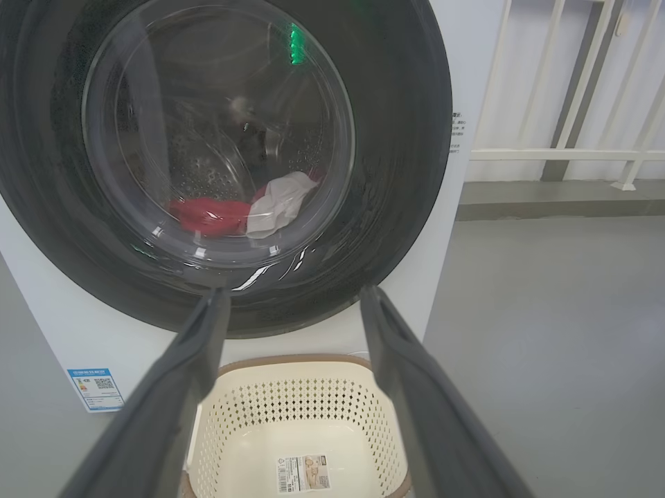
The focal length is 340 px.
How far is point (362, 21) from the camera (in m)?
0.288
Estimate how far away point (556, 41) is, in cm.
110.8
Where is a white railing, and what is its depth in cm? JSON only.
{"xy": [578, 151], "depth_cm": 125.0}
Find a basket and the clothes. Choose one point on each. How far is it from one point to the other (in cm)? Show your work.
Basket: pixel (294, 408), depth ~ 58.5 cm
Clothes: pixel (239, 211), depth ~ 51.0 cm
Gap across the image ~ 34.2 cm
Depth gap = 58.5 - 51.0 = 7.5 cm
Straight-line distance = sqrt(gap across the image**2 + depth gap**2) = sqrt(34.2**2 + 7.5**2) = 35.0 cm
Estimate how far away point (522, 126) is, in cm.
126.4
